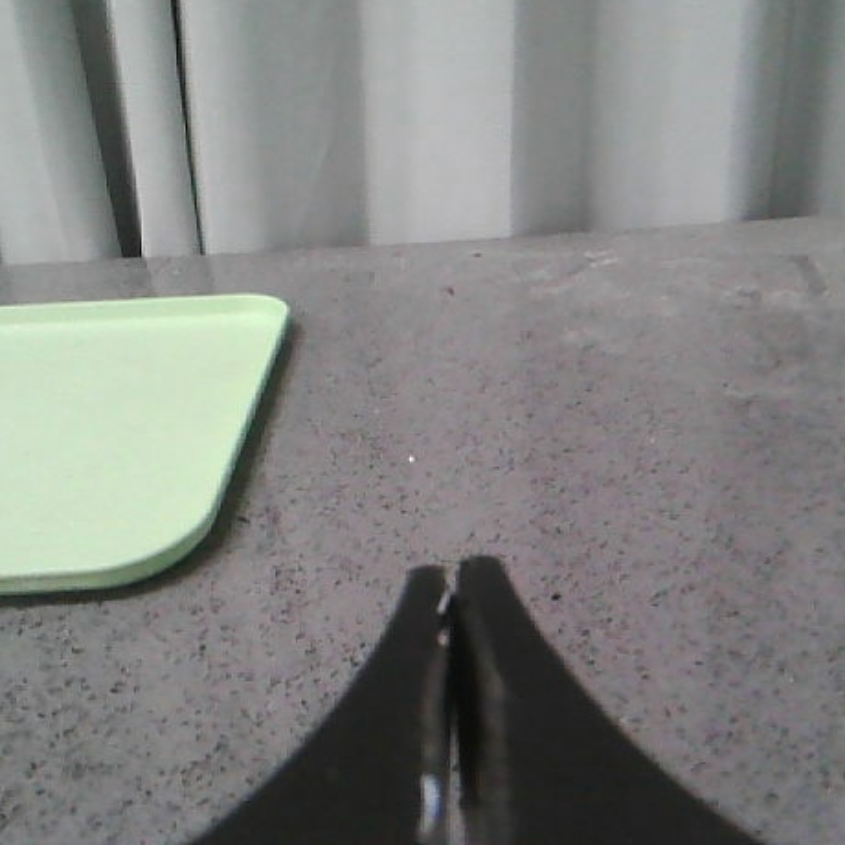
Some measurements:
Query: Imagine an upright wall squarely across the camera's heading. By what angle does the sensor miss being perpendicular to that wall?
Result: 62 deg
